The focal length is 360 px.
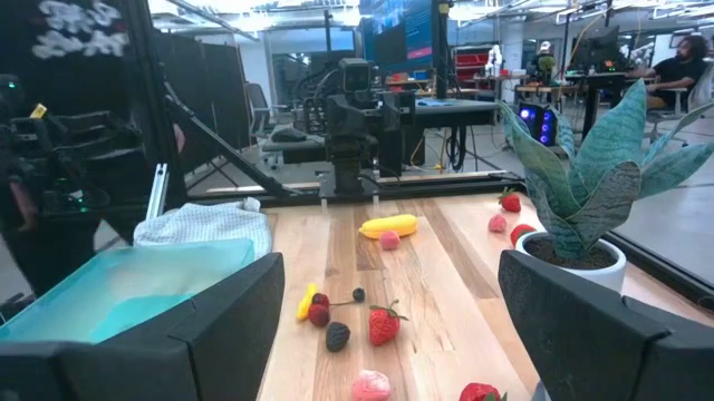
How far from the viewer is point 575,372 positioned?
0.246ft

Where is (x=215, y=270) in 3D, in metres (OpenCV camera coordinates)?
(-0.180, 0.086, 0.460)

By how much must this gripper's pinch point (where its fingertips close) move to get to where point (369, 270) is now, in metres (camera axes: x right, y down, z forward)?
(0.006, 0.073, 0.383)

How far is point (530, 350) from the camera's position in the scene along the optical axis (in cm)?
9.1

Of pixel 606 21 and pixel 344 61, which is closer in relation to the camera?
pixel 344 61

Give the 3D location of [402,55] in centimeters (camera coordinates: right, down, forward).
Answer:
(14.4, -47.9, 117.4)

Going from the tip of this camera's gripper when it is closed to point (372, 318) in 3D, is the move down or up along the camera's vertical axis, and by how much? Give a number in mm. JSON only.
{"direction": "down", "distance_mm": 96}

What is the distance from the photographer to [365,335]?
368 mm

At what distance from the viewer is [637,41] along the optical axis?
3944 millimetres

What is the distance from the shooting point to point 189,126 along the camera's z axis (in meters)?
0.71

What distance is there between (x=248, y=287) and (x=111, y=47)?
2.678ft

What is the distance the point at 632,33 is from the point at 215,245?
5126 millimetres

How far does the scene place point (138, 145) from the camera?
0.76 m

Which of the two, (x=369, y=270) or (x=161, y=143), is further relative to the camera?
(x=161, y=143)

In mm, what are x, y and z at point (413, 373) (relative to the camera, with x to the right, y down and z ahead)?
(49, 151, 319)

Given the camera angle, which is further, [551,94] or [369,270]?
[551,94]

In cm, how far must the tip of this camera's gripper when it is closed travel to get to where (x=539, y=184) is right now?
28.7

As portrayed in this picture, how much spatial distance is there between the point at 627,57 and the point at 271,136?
4.05 meters

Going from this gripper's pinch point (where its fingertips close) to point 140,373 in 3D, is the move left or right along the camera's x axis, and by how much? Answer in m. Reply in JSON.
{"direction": "left", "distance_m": 0.038}

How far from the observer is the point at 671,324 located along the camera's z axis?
6.3 cm

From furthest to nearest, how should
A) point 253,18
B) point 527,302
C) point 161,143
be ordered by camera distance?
point 253,18
point 161,143
point 527,302

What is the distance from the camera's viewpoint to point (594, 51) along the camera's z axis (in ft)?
12.09

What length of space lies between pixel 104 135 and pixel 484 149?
391.5 cm

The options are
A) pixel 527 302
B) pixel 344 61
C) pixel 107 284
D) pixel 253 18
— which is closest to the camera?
pixel 527 302

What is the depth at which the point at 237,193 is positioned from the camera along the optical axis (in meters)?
0.82

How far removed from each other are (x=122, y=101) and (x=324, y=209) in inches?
17.99

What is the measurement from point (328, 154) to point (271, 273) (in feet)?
2.18
